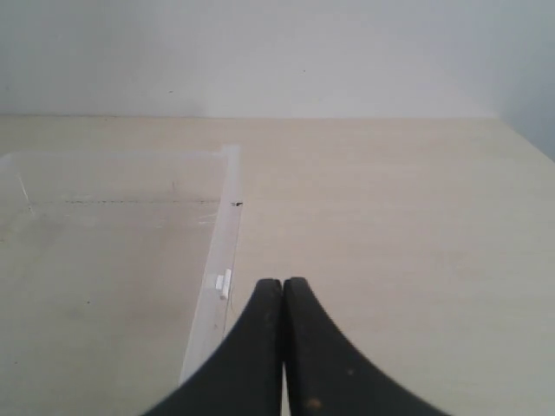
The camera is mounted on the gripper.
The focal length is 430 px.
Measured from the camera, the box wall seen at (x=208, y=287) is 26 cm away.
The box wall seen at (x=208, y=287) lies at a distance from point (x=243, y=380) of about 19 cm.
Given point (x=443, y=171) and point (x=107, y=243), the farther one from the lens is point (x=443, y=171).
